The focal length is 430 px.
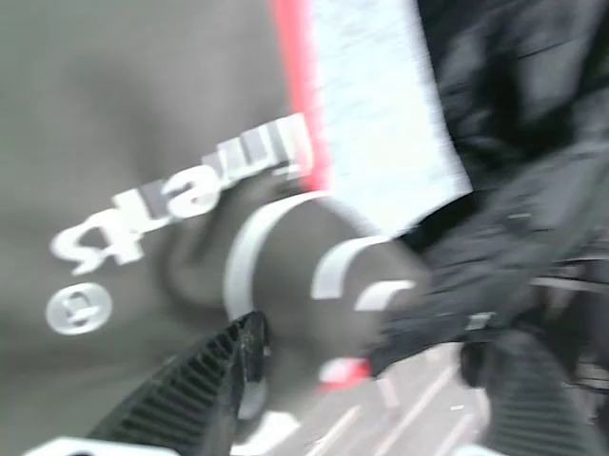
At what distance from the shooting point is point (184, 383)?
0.09 metres

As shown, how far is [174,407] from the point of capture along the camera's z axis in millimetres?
85

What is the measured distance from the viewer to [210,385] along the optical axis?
0.301 ft

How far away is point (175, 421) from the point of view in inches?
3.24
